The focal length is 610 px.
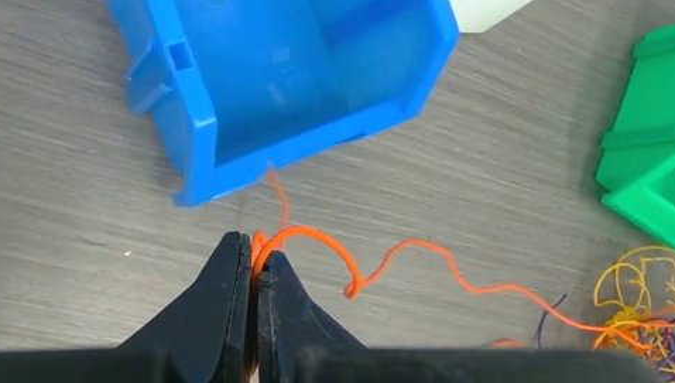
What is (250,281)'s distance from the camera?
111 mm

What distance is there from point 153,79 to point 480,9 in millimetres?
249

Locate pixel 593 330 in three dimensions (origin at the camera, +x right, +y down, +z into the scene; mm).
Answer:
(203, 111, 516)

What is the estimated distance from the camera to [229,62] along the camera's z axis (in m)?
0.37

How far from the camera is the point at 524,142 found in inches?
19.27

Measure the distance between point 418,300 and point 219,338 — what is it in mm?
367

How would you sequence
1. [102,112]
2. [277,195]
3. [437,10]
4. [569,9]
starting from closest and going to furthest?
1. [437,10]
2. [102,112]
3. [277,195]
4. [569,9]

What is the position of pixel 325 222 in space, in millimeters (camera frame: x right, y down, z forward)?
(-9, 20, 406)

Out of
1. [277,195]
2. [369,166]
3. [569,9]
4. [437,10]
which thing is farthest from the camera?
[569,9]

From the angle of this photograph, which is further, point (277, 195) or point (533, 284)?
point (533, 284)

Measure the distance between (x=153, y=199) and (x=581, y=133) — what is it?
0.35m

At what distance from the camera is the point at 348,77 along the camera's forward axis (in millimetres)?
399

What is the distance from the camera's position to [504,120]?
481 millimetres

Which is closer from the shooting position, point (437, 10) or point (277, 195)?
point (437, 10)

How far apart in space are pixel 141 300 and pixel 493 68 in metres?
0.31

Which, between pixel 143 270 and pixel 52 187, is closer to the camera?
pixel 52 187

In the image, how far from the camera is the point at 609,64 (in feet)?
1.76

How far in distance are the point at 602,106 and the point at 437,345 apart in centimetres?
24.7

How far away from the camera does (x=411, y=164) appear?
439 millimetres

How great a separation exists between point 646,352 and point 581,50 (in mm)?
255

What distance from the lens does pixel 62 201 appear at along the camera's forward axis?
0.33 meters

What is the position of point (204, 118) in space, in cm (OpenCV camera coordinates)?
(-5.7, -3.1, 25.2)

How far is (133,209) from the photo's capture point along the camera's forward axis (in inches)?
13.60
